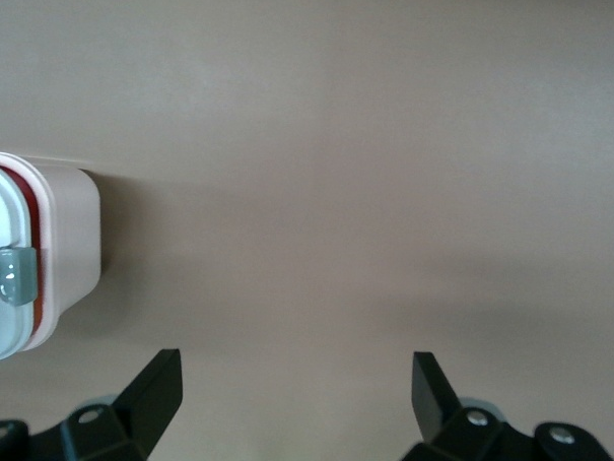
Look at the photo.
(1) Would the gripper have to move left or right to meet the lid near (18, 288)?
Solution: Left, no doubt.
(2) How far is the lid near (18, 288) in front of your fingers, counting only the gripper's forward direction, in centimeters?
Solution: Looks like 25.1 centimeters.
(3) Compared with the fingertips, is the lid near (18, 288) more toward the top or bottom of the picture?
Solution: The lid near (18, 288) is nearer the top of the picture than the fingertips.
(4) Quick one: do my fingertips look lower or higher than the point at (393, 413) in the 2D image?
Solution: In the 2D image, the fingertips appear higher than the point at (393, 413).
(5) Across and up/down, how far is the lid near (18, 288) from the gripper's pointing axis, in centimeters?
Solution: It's 31.6 centimeters to the left and 4.4 centimeters down in the gripper's frame.
